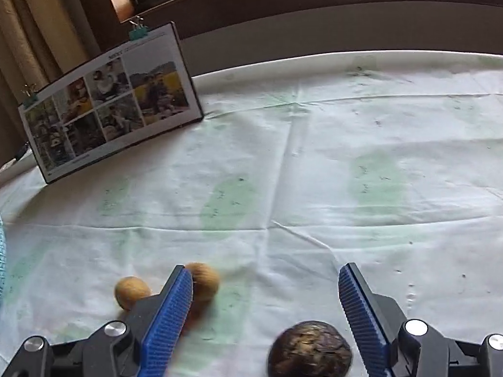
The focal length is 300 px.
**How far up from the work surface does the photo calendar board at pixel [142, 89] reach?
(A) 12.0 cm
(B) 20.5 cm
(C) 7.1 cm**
(A)

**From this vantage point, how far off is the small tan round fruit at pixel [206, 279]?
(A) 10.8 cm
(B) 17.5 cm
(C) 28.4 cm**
(B)

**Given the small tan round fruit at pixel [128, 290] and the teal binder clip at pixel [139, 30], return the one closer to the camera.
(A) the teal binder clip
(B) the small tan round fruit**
(B)

